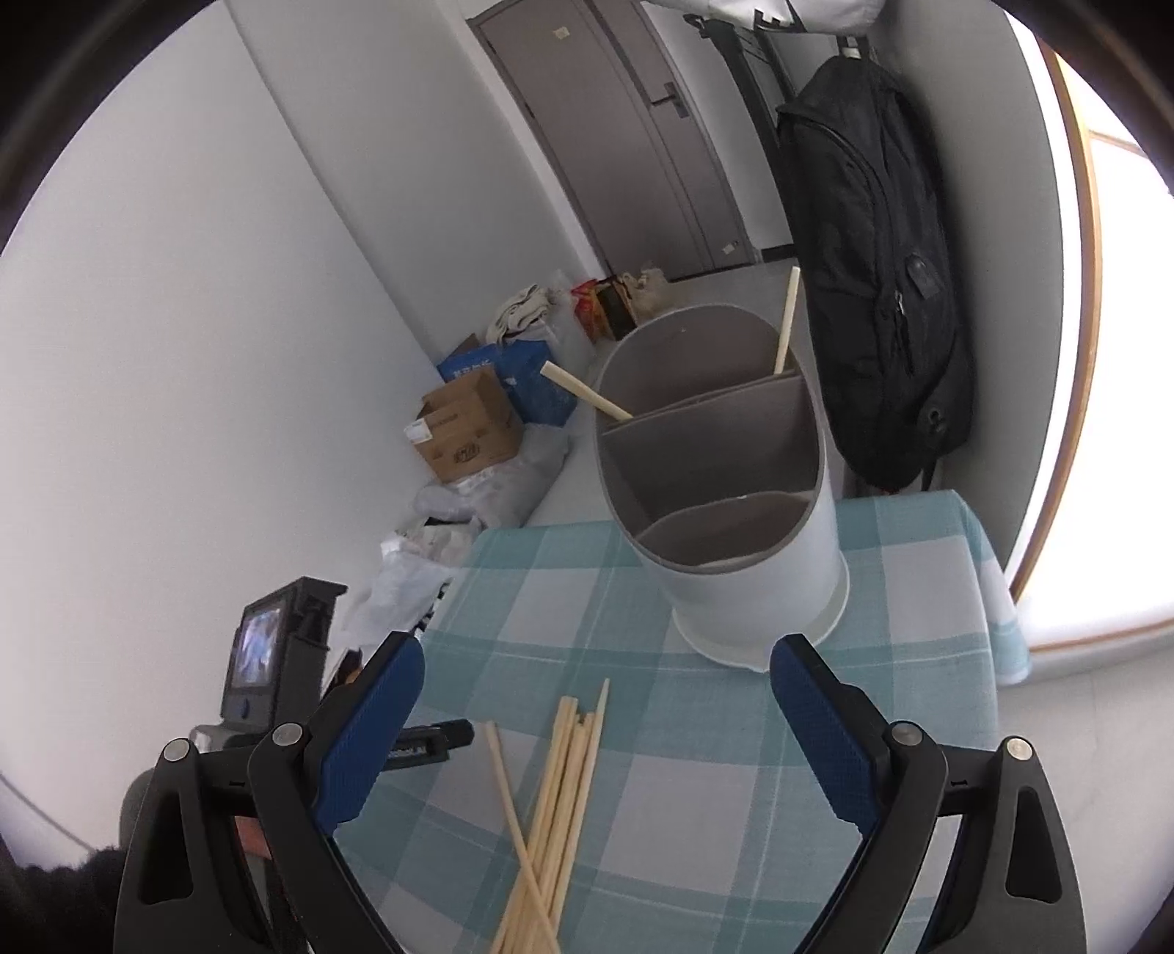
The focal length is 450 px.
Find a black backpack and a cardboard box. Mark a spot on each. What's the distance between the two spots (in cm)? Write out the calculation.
Black backpack: at (872, 279), depth: about 29.0 cm
Cardboard box: at (465, 430), depth: about 116.6 cm
Offset in the image plane: about 58.9 cm
Depth offset = 116.6 - 29.0 = 87.6 cm
Straight-line distance = sqrt(offset in the image plane^2 + depth offset^2) = sqrt(58.9^2 + 87.6^2) = 105.6 cm
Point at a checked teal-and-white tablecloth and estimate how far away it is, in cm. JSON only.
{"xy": [734, 770], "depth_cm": 21.0}
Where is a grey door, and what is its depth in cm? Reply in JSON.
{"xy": [630, 132], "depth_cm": 170.5}
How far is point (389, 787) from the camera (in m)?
0.28
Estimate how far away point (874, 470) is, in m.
0.45
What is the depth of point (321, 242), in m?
0.94
